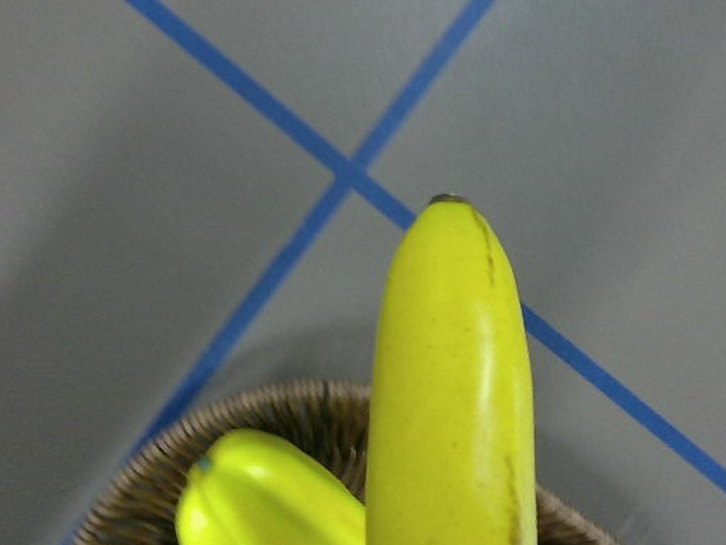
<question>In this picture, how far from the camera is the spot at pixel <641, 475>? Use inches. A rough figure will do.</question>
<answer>about 14 inches</answer>
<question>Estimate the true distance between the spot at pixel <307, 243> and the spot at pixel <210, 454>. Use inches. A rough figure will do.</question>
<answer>about 5 inches</answer>
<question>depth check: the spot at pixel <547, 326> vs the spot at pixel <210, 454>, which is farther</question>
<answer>the spot at pixel <547, 326></answer>
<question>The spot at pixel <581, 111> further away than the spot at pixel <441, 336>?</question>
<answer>yes</answer>
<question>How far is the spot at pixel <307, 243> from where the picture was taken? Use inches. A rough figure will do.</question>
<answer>about 13 inches</answer>
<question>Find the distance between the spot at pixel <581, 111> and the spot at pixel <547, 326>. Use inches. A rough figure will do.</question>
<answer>about 5 inches</answer>
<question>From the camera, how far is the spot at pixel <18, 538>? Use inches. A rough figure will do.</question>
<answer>about 13 inches</answer>
